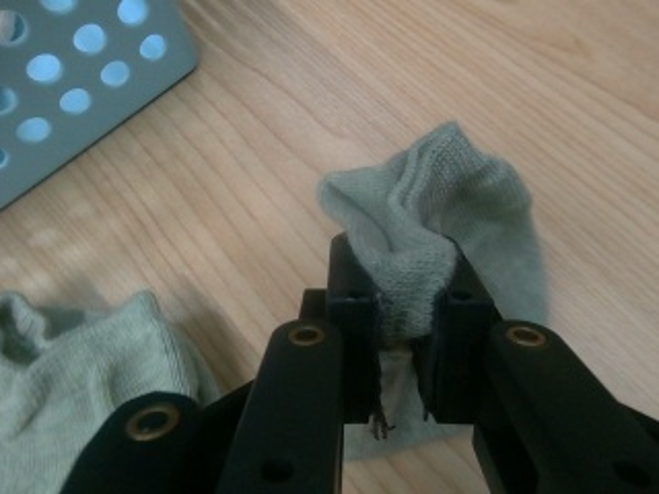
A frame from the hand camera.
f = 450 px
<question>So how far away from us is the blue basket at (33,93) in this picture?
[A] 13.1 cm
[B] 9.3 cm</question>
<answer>A</answer>
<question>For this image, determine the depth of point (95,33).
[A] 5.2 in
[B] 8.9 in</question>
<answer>A</answer>
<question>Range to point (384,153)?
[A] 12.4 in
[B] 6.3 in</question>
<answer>B</answer>
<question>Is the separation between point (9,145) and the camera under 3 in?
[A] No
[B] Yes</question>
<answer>A</answer>
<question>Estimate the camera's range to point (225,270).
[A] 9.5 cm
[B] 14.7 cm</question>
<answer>B</answer>
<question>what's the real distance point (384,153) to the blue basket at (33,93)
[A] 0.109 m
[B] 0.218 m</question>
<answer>A</answer>
